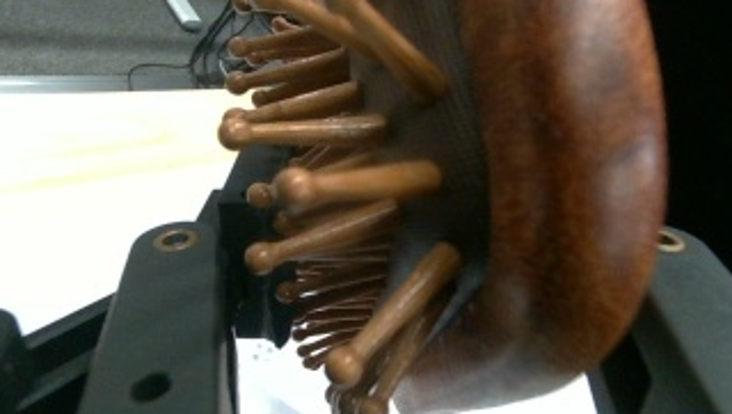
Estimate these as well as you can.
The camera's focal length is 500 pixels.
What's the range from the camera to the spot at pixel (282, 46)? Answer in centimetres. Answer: The range from the camera to the spot at pixel (282, 46) is 10.3 cm.
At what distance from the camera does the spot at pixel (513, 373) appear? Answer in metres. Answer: The spot at pixel (513, 373) lies at roughly 0.069 m from the camera.
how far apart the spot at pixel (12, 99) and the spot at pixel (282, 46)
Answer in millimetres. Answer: Going straight from the spot at pixel (12, 99) to the spot at pixel (282, 46) covers 329 mm.
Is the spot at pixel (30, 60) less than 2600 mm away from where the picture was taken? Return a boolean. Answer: True
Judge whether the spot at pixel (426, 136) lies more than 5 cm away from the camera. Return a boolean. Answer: True
